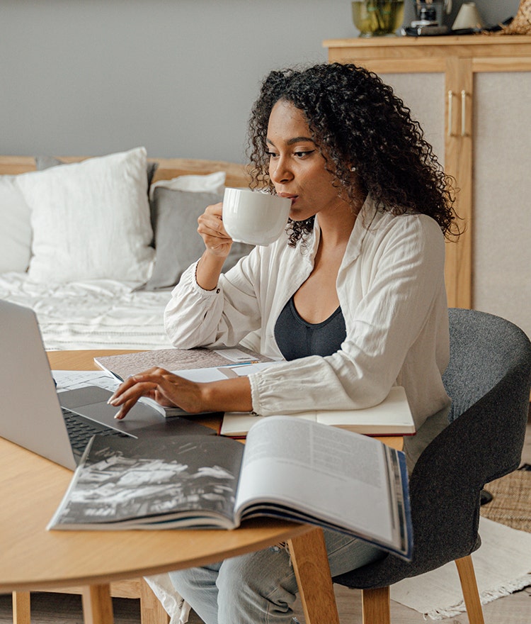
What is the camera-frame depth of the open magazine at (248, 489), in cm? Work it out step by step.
Edges: (76, 467), (409, 494)
Actual size parallel to the image plane ~ 35.8 cm
Apparent size = sqrt((409 - 76)**2 + (494 - 467)**2) = 334 px
Focal length ~ 780 px
Depth = focal length * actual size / apparent size = 780 * 35.8 / 334 = 83.6 cm
